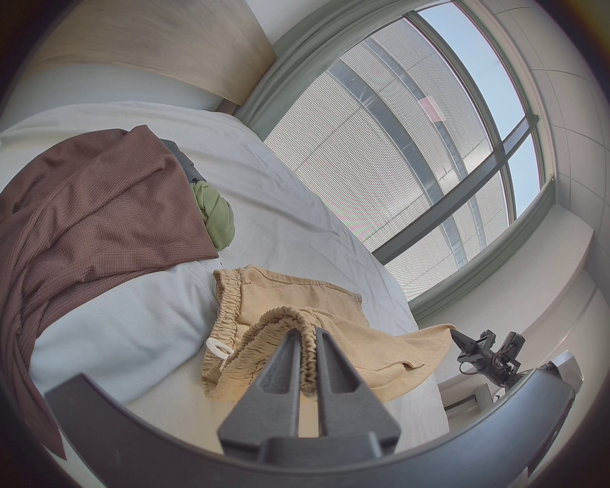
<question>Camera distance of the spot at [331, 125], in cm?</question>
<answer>95.9 centimeters</answer>
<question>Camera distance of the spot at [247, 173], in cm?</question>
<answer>48.9 centimeters</answer>
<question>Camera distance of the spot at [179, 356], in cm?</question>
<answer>11.8 centimeters</answer>
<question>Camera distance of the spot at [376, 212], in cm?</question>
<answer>125.5 centimeters</answer>
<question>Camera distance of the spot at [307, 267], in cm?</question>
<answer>41.7 centimeters</answer>
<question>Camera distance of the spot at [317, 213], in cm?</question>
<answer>79.4 centimeters</answer>
